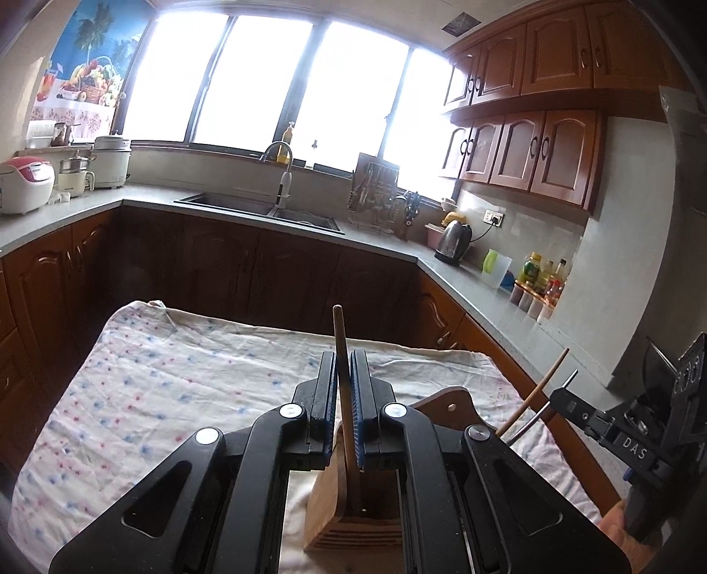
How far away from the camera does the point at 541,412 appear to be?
163 millimetres

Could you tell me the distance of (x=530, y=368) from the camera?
51.7 centimetres

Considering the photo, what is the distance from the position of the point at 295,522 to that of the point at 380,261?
3.585 ft

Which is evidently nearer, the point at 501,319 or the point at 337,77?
the point at 501,319

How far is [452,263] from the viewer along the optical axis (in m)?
1.30

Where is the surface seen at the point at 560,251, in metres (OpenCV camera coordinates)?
(1.012, -0.178, 0.941)

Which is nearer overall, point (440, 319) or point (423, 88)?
point (440, 319)

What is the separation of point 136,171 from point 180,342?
172.5 cm

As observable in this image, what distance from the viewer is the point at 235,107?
56.86 inches

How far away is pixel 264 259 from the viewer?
3.725 ft

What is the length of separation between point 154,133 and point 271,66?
0.95m

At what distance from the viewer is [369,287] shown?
1250 mm

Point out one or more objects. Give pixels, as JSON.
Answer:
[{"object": "slotted wooden holder", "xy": [327, 499]}, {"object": "brown wooden chopstick", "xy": [341, 349]}]

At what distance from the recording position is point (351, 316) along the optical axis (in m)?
1.30

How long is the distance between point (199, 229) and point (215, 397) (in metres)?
0.93

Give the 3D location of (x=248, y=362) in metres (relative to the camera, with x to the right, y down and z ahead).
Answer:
(-0.138, 0.110, 0.386)

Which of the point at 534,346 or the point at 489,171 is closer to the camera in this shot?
the point at 534,346

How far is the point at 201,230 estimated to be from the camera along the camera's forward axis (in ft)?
3.40
